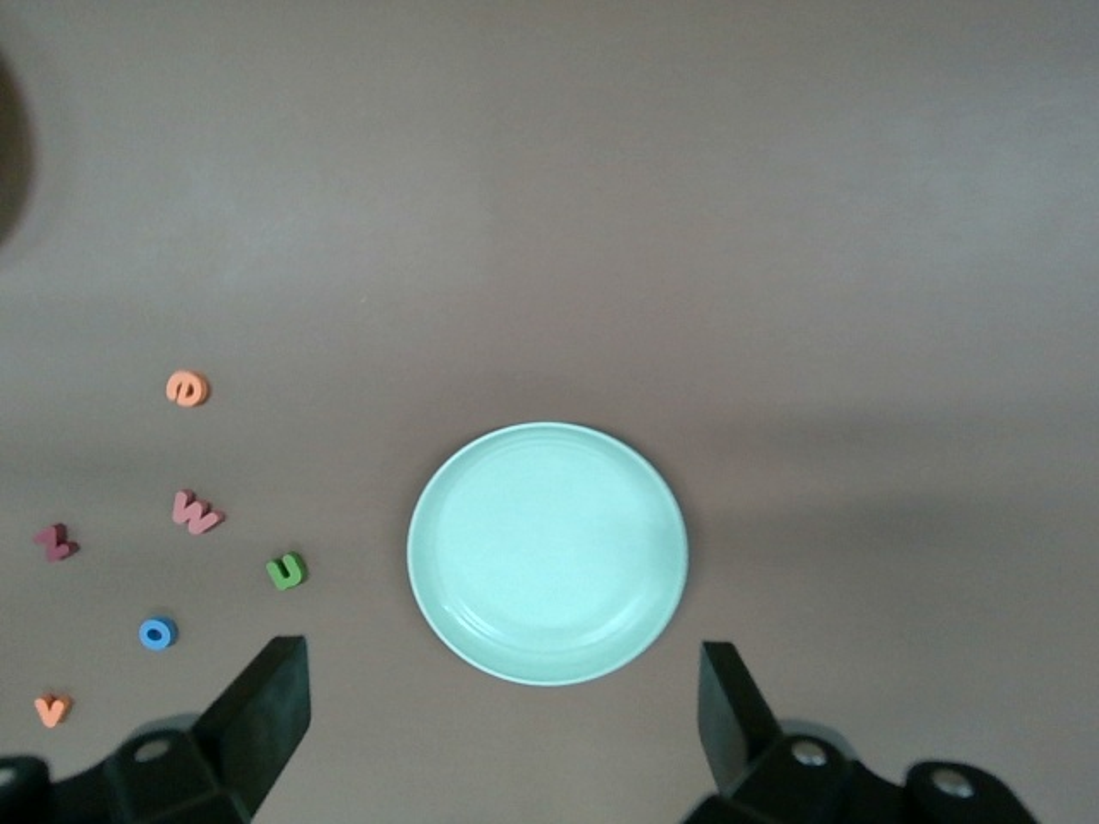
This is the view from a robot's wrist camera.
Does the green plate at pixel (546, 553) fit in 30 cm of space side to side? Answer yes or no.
yes
